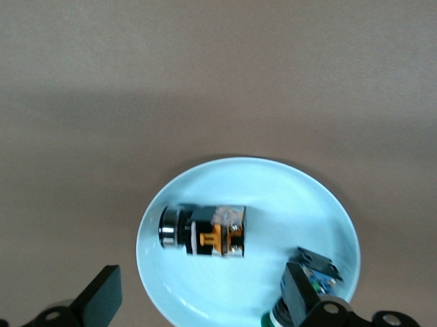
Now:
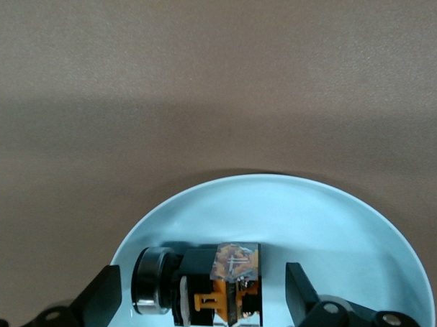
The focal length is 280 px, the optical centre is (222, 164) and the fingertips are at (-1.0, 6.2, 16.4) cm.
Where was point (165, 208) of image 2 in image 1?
[181, 179]
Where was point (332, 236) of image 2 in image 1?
[296, 203]
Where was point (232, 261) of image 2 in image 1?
[226, 215]
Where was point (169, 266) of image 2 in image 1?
[183, 217]
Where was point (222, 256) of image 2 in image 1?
[219, 212]
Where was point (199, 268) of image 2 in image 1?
[203, 217]
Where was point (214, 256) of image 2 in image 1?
[214, 212]
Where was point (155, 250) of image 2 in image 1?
[174, 208]
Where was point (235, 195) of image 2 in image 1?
[230, 171]
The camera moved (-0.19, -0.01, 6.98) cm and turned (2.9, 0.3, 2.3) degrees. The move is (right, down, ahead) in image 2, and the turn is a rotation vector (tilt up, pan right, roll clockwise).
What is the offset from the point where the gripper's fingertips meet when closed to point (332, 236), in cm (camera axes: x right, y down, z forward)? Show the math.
Same point in image 1: (296, 203)
Lens distortion: small
Corrected for the turn = (296, 203) rotated by (-2.9, -0.3, -2.3) degrees = (297, 214)
Parallax in x = 297 - 332 = -35 px
Pixels from centre = 297 - 222 = 75 px
Depth = (focal length * move right - pixels from centre * move ahead) / parallax = (280 * (-0.19) - 75 * 6.98) / (-35) = (-53.2 - 523.5) / (-35) = -576.7 / (-35) = 16.5 cm
Right of the camera = (x - centre x) * depth / focal length = (332 - 222) * 16.5 / 280 = 6.5 cm
Down from the camera = (y - centre y) * depth / focal length = (236 - 164) * 16.5 / 280 = 4.2 cm
Offset = (right, down, depth) - fingertips = (6.5, 4.2, 16.5) - (-1.0, 6.2, 16.4) = (7.5, -2.0, 0.1) cm
If I closed now, would that point be between the fingertips? no
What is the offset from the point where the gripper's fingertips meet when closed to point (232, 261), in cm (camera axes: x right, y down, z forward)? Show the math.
Same point in image 1: (226, 215)
Lens distortion: small
Corrected for the turn = (226, 215) rotated by (-2.9, -0.3, -2.3) degrees = (227, 230)
Parallax in y = 230 - 261 = -31 px
Pixels from centre = 230 - 164 = 66 px
Depth = (focal length * move down - pixels from centre * move ahead) / parallax = (280 * (-0.01) - 66 * 6.98) / (-31) = (-2.8 - 460.68) / (-31) = -463.48 / (-31) = 15.0 cm
Right of the camera = (x - centre x) * depth / focal length = (232 - 222) * 15.0 / 280 = 0.5 cm
Down from the camera = (y - centre y) * depth / focal length = (261 - 164) * 15.0 / 280 = 5.2 cm
Offset = (right, down, depth) - fingertips = (0.5, 5.2, 15.0) - (-1.0, 6.2, 16.4) = (1.5, -1.0, -1.4) cm
If I closed now, would that point be between the fingertips? maybe
